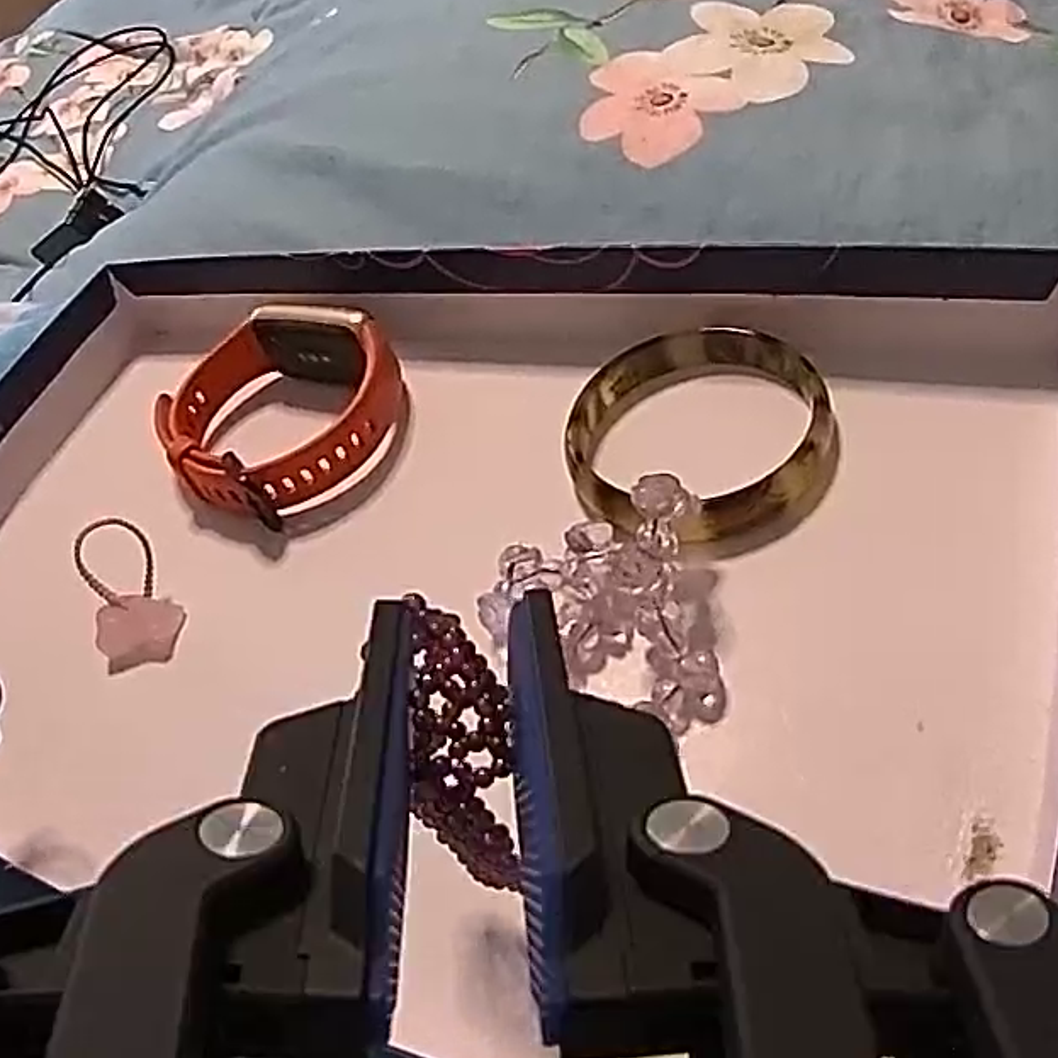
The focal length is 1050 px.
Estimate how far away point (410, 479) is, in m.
0.259
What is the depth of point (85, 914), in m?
0.064
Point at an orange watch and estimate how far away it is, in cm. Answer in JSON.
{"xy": [328, 345], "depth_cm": 28.3}
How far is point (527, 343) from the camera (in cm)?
27.8
